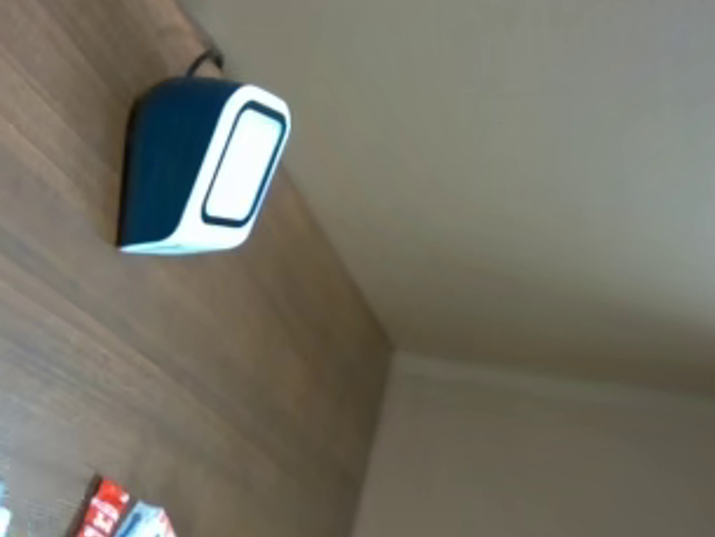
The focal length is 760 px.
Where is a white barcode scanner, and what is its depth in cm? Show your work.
Location: (207, 125)
Edge pixels: (196, 251), (214, 79)
Apparent span = √((214 − 196)² + (251 − 79)²) = 173 px
True span ≈ 11.0 cm
Depth = focal length × true span / apparent span = 760 × 11.0 / 173 = 48.3 cm
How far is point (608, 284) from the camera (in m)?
0.775
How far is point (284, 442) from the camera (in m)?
0.810
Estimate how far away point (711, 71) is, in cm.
46.7
